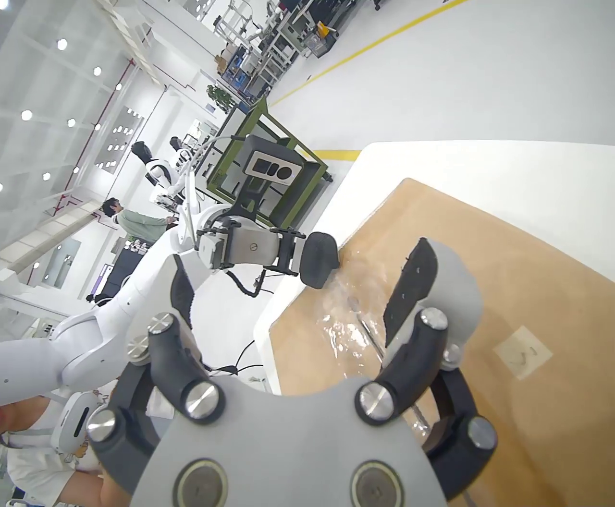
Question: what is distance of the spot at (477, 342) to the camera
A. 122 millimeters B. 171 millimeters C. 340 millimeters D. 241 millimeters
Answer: A

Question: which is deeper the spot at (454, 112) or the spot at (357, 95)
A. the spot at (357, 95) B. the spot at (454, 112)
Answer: A

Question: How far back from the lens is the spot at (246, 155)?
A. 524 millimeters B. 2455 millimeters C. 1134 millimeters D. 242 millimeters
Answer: D

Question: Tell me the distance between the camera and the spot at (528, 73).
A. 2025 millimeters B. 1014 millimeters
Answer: B

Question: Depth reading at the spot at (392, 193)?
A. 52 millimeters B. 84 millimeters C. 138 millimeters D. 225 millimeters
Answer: D

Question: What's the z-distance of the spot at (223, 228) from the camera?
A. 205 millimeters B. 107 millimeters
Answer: A

